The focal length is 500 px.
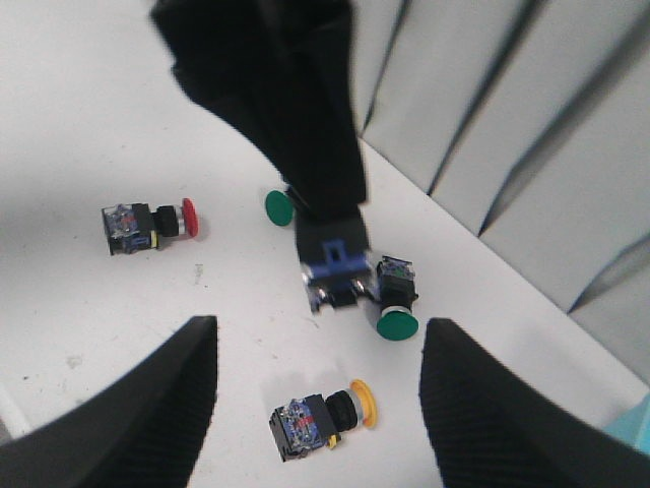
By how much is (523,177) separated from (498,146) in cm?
4.4

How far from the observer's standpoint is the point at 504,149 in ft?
1.72

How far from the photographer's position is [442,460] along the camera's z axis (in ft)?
0.34

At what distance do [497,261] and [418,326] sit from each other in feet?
0.52

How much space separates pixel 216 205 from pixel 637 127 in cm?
38.6

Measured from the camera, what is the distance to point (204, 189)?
20.40 inches

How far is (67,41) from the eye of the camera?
1.952 feet

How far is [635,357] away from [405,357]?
0.26 metres

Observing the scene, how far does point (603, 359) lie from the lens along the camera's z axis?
1.799ft

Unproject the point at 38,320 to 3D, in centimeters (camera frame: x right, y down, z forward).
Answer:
(-21.9, 6.8, 39.0)

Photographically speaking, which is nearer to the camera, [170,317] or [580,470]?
[580,470]

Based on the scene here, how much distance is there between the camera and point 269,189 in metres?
0.55

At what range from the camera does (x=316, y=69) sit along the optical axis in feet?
0.56

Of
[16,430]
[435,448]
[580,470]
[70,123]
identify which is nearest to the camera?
[580,470]

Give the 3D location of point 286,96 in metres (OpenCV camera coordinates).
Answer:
(-0.012, -0.047, 0.173)

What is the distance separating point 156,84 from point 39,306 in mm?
308

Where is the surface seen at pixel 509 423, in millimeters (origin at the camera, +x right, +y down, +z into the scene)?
(27, 28, 73)

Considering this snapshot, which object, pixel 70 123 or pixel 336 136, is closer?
pixel 336 136

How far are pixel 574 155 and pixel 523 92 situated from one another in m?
0.08

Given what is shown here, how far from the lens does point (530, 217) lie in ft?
1.78

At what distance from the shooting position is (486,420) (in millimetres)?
80

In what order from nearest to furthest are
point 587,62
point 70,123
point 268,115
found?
point 268,115
point 587,62
point 70,123

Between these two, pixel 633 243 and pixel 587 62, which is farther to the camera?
pixel 633 243
